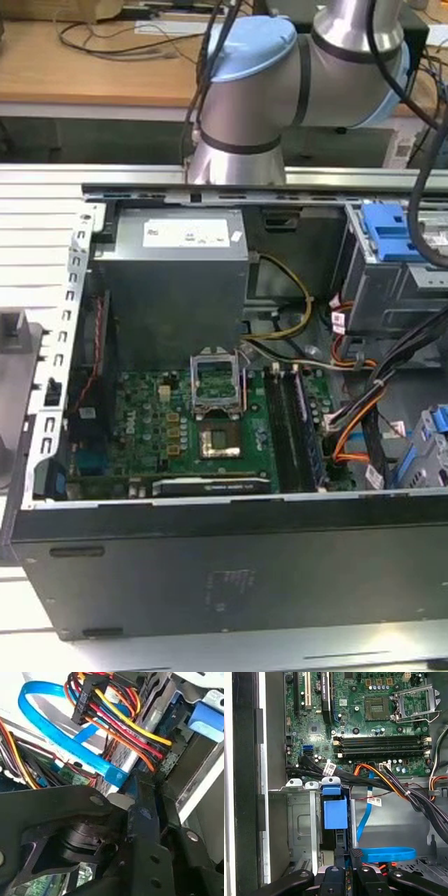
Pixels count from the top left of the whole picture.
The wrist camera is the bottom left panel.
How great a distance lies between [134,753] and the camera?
170 mm

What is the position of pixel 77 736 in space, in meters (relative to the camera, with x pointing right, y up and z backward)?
(-0.025, 0.035, -0.247)

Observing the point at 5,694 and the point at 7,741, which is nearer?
the point at 7,741

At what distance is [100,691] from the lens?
154 mm

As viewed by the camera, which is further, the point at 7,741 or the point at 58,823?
the point at 7,741

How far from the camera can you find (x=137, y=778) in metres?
0.14

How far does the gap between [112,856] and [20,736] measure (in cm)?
23.3

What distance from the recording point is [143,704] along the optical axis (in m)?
0.21

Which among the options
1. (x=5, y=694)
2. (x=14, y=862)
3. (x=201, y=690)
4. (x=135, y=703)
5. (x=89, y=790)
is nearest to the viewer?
(x=14, y=862)

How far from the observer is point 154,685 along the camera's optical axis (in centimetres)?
21.2

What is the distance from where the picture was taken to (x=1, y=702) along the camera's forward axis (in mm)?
311

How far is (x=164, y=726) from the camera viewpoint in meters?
0.16

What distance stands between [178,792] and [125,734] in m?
0.04

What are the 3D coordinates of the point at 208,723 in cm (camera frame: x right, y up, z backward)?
(4.2, 2.6, -14.3)

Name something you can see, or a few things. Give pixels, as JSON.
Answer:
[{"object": "blue data cable", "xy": [51, 731]}]

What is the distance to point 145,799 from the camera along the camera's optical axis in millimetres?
128

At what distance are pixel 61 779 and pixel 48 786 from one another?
0.041 ft

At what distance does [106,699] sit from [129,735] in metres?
0.02
